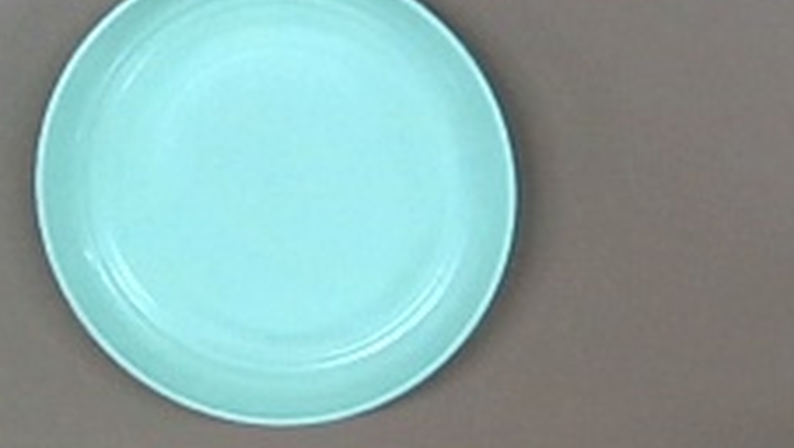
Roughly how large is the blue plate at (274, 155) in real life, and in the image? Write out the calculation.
Real size ≈ 19.9 cm
Edges: (105, 20), (444, 359)
Size in pixels = √((444 - 105)² + (359 - 20)²) = 479 px
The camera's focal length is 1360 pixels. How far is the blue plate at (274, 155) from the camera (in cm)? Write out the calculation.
Distance = focal length × real size / size in pixels = 1360 × 19.9 / 479 = 56.5 cm
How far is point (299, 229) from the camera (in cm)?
58.3
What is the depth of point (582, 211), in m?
0.586
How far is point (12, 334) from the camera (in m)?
0.598
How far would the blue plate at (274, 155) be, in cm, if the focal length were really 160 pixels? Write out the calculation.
Distance = focal length × real size / size in pixels = 160 × 19.9 / 479 = 6.6 cm
